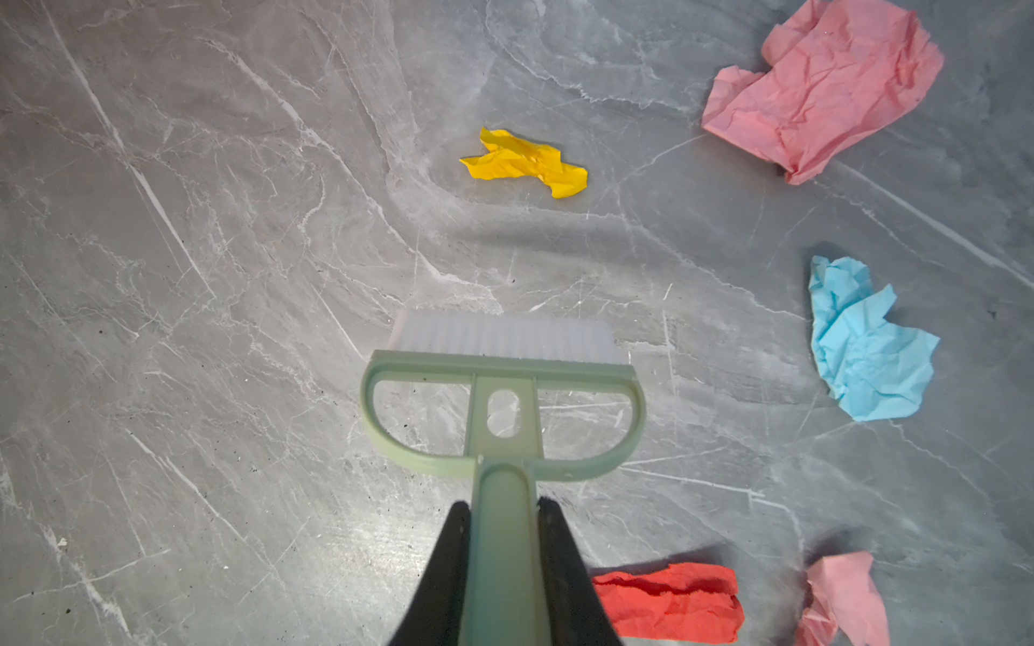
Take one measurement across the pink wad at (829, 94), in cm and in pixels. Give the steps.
Real size ≈ 8.4 cm
Edges: (774, 28), (864, 137)
Size in pixels = sqrt((864 - 774)^2 + (137 - 28)^2) = 141 px
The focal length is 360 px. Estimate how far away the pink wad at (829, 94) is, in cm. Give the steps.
Depth = focal length * real size / size in pixels = 360 * 8.4 / 141 = 21.4 cm
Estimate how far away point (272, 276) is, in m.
0.27
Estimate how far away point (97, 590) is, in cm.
26.5
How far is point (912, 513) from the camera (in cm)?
21.1
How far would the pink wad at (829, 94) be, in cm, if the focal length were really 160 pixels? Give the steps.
Depth = focal length * real size / size in pixels = 160 * 8.4 / 141 = 9.5 cm
